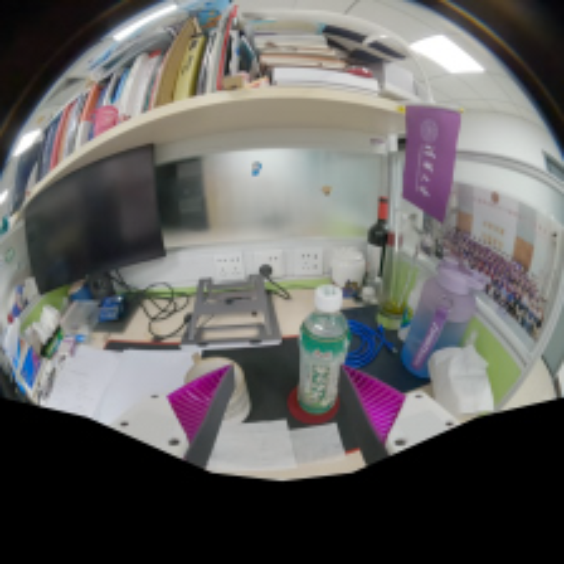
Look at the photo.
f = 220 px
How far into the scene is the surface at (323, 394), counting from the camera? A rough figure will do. 269 mm
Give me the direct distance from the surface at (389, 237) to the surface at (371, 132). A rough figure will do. 300 mm
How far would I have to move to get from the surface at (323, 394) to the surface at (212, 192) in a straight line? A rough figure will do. 544 mm
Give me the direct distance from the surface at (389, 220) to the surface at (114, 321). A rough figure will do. 845 mm
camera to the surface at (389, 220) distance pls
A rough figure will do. 553 mm
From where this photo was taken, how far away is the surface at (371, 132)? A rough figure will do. 458 mm
